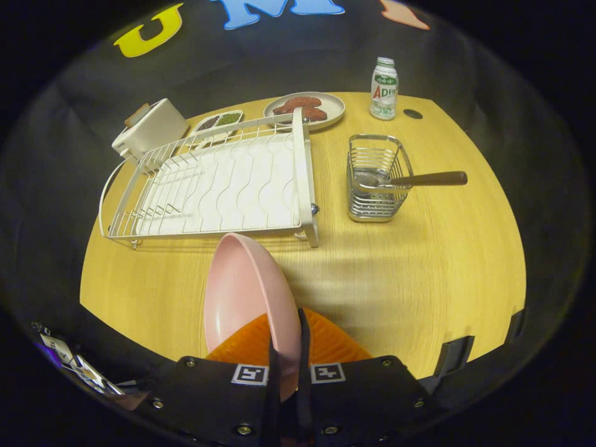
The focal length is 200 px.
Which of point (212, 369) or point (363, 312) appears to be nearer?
point (212, 369)

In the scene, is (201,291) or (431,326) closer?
(431,326)

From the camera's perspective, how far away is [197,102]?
0.527 meters

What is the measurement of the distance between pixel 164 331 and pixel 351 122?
62.2 cm

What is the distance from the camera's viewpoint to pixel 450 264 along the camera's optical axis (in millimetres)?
232

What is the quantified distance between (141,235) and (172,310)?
0.504ft

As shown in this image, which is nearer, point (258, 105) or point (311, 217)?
point (311, 217)

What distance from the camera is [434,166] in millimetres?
322

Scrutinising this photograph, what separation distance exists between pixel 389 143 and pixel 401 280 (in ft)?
1.030

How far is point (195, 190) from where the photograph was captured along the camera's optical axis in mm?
371

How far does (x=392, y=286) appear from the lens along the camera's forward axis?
236mm

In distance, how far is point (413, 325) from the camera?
203 mm

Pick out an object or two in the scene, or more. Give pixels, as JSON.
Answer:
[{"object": "pink plate", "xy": [244, 292]}]

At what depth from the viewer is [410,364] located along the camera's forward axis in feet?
0.566

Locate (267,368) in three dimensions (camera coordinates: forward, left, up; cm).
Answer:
(6.3, 1.2, -6.9)

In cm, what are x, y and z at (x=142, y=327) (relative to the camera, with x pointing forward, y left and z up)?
(24.7, 29.2, -22.2)

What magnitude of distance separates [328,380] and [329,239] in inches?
9.37

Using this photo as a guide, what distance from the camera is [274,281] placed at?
0.117 meters
